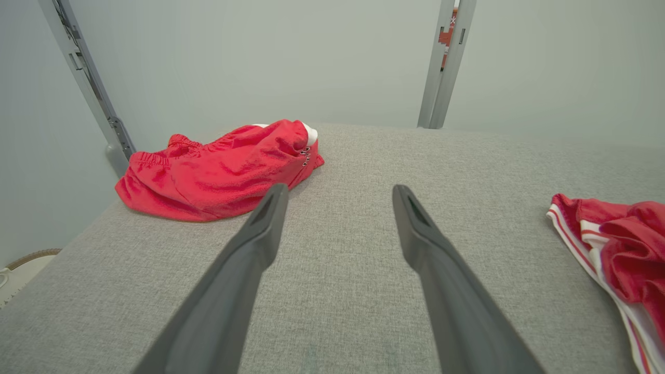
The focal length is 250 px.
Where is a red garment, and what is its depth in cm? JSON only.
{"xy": [193, 182], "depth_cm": 25.2}
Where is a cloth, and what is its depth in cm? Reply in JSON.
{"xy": [613, 232], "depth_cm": 19.5}
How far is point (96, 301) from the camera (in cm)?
18.8
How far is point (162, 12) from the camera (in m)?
0.641
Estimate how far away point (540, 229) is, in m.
0.234
